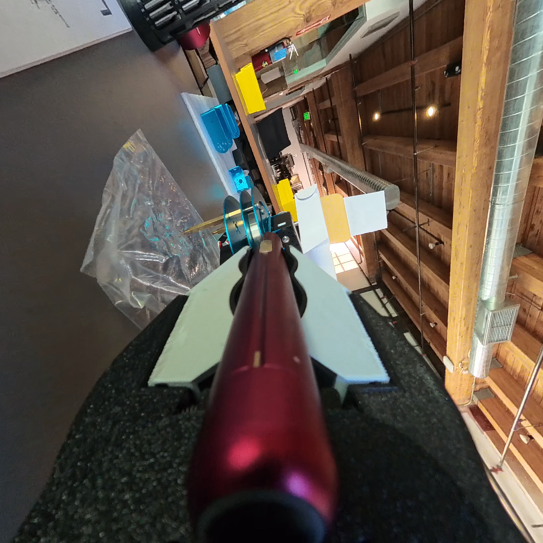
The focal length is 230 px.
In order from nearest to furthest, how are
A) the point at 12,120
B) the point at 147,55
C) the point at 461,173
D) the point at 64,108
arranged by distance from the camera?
the point at 12,120, the point at 64,108, the point at 147,55, the point at 461,173

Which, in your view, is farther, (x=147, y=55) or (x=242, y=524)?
(x=147, y=55)

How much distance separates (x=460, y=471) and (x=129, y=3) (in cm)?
41.9

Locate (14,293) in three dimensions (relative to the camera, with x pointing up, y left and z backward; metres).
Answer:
(-0.008, 0.097, -0.086)

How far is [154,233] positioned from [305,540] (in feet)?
0.588

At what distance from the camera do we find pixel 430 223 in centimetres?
433.7

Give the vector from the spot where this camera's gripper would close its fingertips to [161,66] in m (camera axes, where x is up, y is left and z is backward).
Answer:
(0.246, 0.140, -0.139)

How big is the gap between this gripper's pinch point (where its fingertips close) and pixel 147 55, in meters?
0.294

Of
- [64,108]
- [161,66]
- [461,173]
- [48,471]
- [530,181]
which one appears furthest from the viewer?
[461,173]

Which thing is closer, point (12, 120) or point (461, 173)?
point (12, 120)

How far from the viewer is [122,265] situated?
0.434 ft

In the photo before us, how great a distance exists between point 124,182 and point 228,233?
80 mm

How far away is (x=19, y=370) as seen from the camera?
8.1 cm

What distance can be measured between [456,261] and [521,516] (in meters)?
4.229

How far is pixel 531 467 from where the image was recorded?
3492 mm

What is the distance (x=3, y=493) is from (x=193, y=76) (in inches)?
22.34

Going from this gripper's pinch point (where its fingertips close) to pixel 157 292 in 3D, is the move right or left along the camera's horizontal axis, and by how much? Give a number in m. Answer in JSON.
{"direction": "left", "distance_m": 0.079}

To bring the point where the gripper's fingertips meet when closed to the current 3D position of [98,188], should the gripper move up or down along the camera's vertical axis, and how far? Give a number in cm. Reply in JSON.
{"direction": "up", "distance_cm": 3.5}

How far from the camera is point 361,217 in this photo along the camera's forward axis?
140.3 centimetres

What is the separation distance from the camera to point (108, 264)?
95 mm

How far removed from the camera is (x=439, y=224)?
13.284ft

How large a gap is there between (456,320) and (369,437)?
4860mm

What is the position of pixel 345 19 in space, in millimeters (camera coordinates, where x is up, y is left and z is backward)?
(3496, -1020, -3155)

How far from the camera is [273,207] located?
1307 mm

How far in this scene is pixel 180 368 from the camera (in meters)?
0.066

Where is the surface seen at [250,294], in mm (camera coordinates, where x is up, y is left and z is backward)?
(-8, 8, -83)
